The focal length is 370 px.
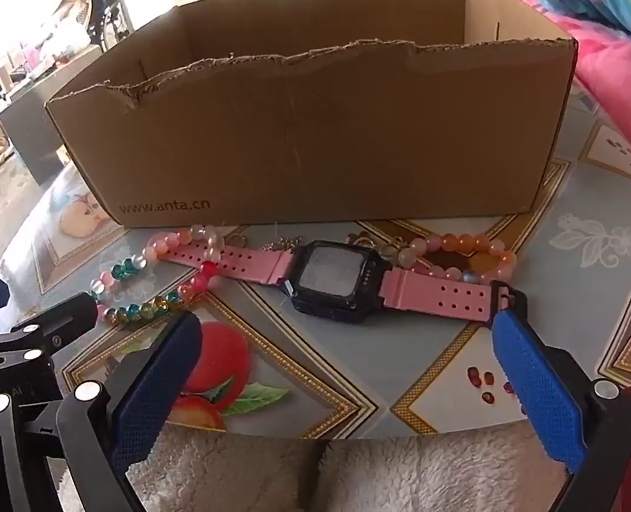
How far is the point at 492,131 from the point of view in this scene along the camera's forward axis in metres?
0.142

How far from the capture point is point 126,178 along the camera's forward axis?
198mm

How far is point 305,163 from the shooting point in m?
0.175

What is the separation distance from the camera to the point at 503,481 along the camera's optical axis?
108 millimetres

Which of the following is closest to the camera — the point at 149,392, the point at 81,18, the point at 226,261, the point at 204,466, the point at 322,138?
the point at 149,392

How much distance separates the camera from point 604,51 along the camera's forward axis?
0.853ft

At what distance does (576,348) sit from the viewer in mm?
128

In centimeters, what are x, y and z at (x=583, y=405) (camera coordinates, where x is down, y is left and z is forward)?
(3.5, -5.7, 5.9)

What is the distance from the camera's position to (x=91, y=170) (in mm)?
197

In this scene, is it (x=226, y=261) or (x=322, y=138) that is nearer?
(x=322, y=138)

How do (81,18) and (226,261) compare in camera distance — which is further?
(81,18)

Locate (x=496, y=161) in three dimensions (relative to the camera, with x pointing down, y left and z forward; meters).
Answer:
(-0.044, -0.087, 0.156)

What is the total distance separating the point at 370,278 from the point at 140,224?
162 millimetres

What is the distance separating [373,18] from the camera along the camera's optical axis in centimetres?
23.0

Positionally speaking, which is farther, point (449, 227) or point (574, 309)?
point (449, 227)

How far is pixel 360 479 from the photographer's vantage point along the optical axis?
0.122 metres

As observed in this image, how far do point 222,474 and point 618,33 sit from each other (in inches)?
22.69

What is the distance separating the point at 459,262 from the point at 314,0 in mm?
216

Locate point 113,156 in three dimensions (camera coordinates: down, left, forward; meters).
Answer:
(-0.054, 0.119, 0.185)

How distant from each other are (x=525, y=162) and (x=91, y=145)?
0.781 feet

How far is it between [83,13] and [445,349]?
226.2 cm

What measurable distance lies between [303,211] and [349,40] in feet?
0.492

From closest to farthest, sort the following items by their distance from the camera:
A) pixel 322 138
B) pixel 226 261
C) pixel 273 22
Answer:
pixel 322 138
pixel 226 261
pixel 273 22
